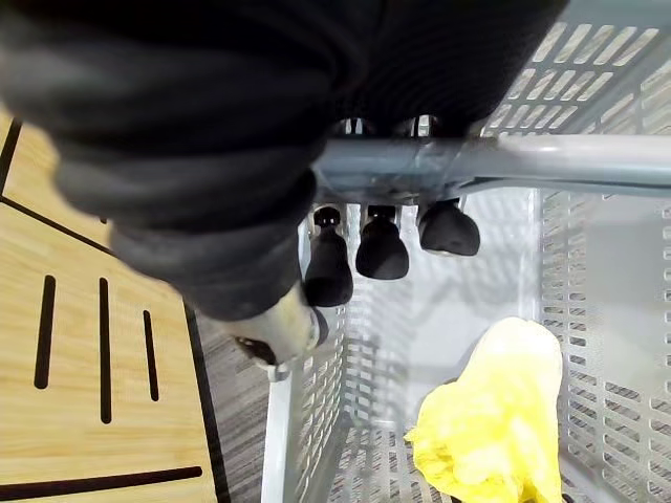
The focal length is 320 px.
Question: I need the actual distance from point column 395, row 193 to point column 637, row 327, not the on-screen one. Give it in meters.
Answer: ~0.227 m

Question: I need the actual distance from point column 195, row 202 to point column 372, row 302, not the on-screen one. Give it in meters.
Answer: ~0.289 m

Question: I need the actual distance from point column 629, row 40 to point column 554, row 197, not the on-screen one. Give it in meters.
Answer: ~0.123 m

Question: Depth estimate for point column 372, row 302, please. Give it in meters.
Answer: I'd say 0.325 m.

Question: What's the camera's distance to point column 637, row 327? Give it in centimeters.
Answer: 20.7 cm from the camera.

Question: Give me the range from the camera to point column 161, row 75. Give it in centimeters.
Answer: I'd estimate 3.8 cm.

